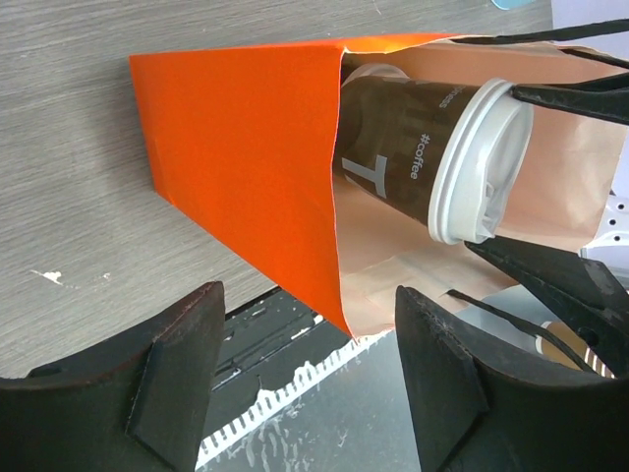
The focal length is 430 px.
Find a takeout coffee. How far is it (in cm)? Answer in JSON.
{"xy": [432, 138], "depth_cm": 20.2}
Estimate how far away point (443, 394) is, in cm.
9.3
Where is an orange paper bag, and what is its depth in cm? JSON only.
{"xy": [238, 103], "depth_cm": 19.0}
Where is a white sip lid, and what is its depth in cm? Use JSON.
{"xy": [485, 152], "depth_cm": 19.4}
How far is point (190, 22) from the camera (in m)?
0.363
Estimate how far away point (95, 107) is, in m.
0.331
